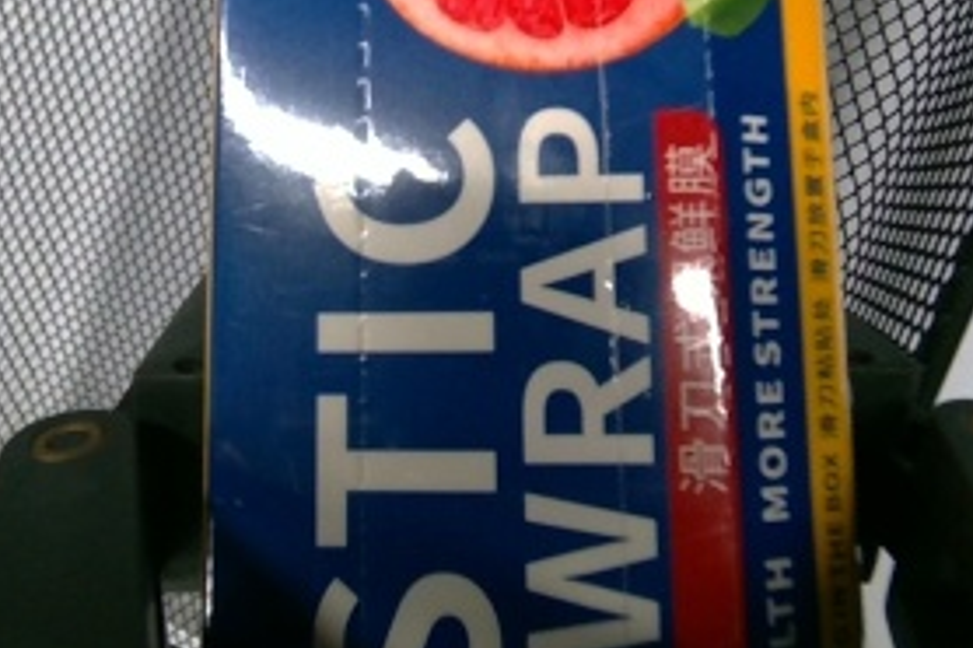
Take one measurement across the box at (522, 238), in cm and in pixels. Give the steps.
True size ≈ 5.8 cm
Edges: (215, 238), (838, 238)
Size in the image = 838 - 215 = 623 px
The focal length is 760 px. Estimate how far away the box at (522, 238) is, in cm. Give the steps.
Depth = focal length · true size / size in the image = 760 · 5.8 / 623 = 7.1 cm
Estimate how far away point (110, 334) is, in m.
0.203
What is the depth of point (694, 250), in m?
0.069
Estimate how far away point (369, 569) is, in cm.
6.9
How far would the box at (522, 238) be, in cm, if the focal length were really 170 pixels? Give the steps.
Depth = focal length · true size / size in the image = 170 · 5.8 / 623 = 1.6 cm
